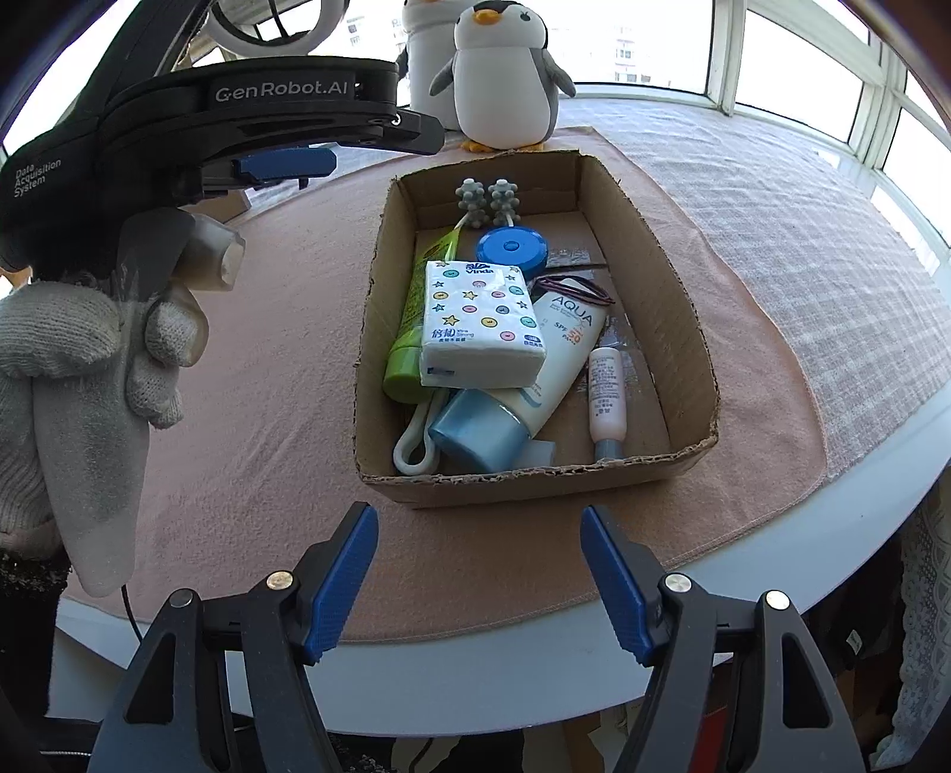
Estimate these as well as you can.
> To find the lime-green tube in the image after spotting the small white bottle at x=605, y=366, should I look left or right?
left
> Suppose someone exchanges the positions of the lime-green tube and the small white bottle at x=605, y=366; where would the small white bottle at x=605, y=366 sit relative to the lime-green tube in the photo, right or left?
left
